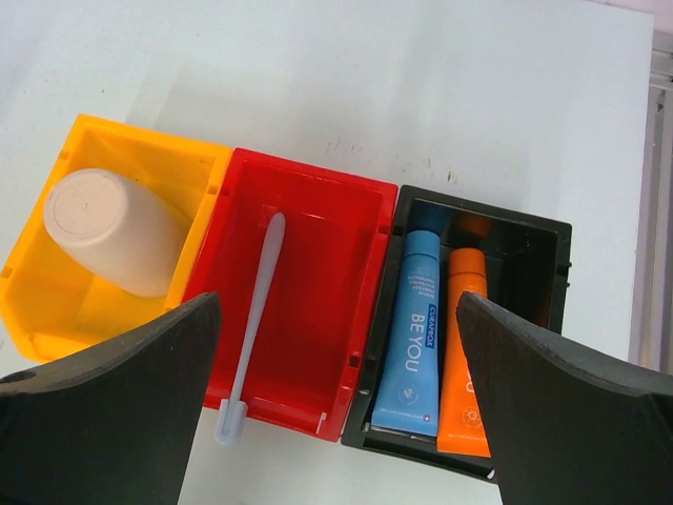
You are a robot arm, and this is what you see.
How far ahead, along the approach direction, is the blue toothpaste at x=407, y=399 from the gripper fingers? A rough figure will do. Answer: About 19 millimetres, forward only.
how far is the yellow bin at x=59, y=309 in front of gripper along the direction its pointing
A rough figure will do. Answer: 83 millimetres.
Is the target, the yellow bin at x=59, y=309, left or right of where the fingers are? Answer: Left, judging by the image.
tool tip to the black bin at x=527, y=247, distance please
A rough figure will do. Answer: 213 millimetres.
On which side, left or right, of the fingers is the blue toothpaste? Answer: Right, that's it.
